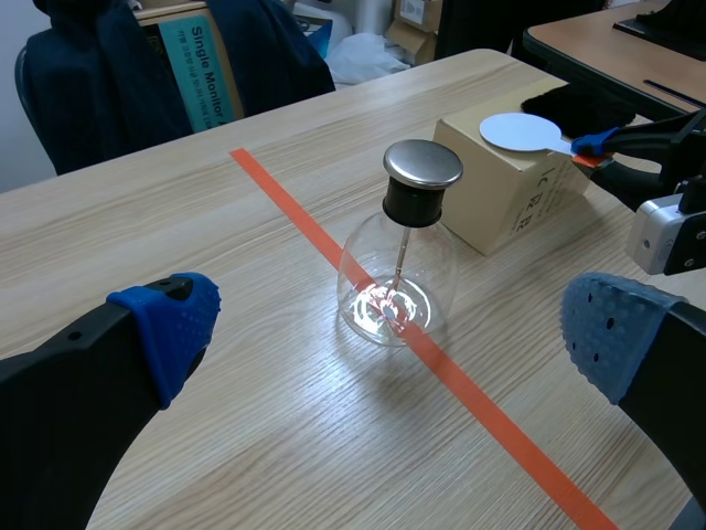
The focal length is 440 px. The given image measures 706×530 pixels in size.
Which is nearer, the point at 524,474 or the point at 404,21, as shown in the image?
the point at 524,474

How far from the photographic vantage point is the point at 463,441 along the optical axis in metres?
0.308

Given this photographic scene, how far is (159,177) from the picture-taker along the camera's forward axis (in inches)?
19.34

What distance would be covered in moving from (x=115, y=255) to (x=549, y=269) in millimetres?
418

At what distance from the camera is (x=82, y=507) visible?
73 millimetres

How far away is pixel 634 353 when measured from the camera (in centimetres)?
8.7

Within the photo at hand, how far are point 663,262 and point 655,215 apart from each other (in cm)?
3.1

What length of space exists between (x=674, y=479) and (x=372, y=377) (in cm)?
22.0

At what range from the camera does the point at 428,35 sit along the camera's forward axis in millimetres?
2026

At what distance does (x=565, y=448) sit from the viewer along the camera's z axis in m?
0.307

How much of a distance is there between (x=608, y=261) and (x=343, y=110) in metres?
0.384

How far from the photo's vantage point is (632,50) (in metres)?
0.785

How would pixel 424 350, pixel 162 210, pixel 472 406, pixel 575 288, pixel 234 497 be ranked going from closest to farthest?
pixel 575 288
pixel 234 497
pixel 472 406
pixel 424 350
pixel 162 210

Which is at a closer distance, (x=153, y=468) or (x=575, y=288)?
(x=575, y=288)

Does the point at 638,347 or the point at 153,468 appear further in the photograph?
the point at 153,468

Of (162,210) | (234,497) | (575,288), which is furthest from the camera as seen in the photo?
(162,210)

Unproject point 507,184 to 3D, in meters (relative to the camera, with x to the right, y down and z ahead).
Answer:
(0.129, -0.076, 0.369)

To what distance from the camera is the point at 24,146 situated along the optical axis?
1.116 m

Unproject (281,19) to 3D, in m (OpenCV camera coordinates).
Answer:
(-0.116, -0.394, 0.665)

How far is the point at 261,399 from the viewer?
1.059ft

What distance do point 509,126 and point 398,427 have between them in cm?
27.8

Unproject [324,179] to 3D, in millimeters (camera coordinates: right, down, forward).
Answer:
(-37, -109, 499)

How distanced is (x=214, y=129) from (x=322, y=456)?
438 mm
